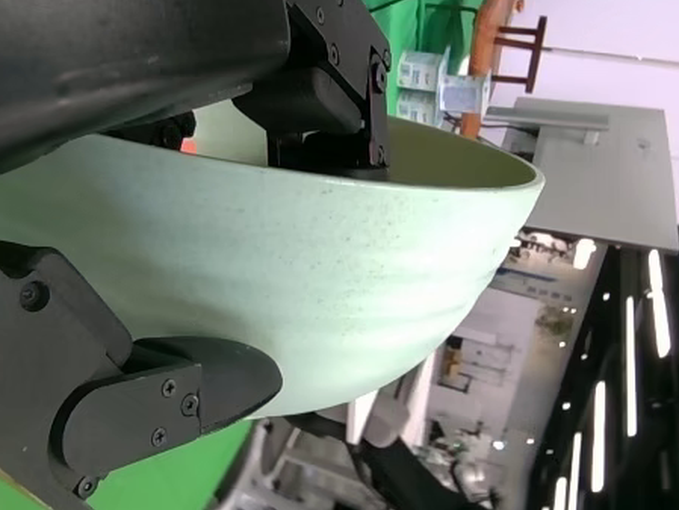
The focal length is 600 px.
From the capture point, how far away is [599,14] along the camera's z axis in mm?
1621

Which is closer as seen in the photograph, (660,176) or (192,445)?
(192,445)

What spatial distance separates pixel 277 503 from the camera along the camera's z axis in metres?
2.58

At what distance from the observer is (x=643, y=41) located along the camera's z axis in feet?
5.35

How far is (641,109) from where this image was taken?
4.561 feet

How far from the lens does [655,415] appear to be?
577.9cm

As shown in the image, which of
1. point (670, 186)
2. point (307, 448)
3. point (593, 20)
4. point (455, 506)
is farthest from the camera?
point (307, 448)

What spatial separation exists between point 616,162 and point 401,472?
1.12 meters

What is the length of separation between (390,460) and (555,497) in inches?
210.17

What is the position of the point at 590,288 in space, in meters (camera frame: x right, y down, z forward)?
(2.268, 0.296, 5.508)

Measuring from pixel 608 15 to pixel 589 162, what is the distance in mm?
629

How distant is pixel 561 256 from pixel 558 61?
4.06 m

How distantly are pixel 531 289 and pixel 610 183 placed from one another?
473.0cm

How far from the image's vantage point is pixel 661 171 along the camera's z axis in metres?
1.23

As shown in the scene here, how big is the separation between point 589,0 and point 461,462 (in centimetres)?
161.8

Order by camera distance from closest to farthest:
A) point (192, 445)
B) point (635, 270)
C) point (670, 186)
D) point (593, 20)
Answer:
point (192, 445)
point (670, 186)
point (593, 20)
point (635, 270)

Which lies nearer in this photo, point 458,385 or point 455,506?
point 455,506

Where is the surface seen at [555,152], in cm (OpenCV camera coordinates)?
(46.1, -22.1, 128.0)

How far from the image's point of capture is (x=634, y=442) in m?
5.85

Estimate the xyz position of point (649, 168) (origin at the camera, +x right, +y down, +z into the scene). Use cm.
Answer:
(63.3, -17.7, 123.4)

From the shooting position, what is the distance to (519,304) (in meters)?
5.77

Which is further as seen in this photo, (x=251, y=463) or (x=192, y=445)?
(x=251, y=463)

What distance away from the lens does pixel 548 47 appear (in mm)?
1722
